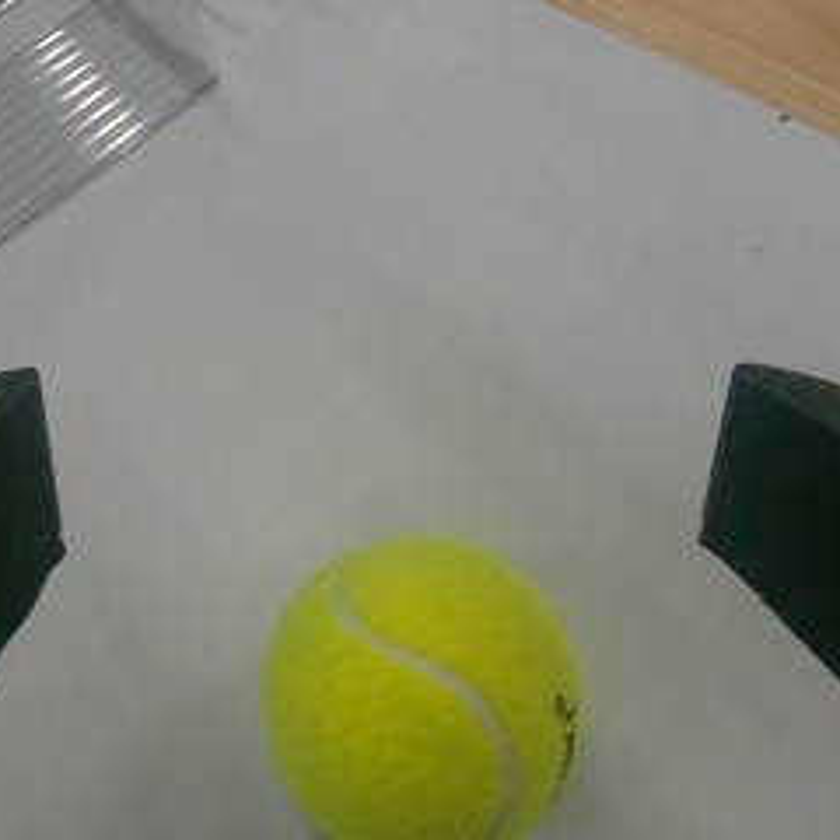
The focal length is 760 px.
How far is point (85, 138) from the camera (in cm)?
31.0
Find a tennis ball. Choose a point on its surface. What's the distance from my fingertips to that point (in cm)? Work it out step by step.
Where the fingertips would meet: pixel (387, 463), depth: about 11.2 cm
Tennis ball: pixel (418, 677), depth: about 13.4 cm
Forward = object depth - fingertip depth = 13.4 - 11.2 = 2.2 cm
Right of the fingertips: about 0.7 cm
Down from the fingertips: about 3.9 cm
Total distance = sqrt(forward^2 + right^2 + down^2) = sqrt(2.2^2 + 0.7^2 + 3.9^2) = 4.5 cm
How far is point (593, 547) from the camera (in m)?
0.20
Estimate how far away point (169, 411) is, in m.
0.25
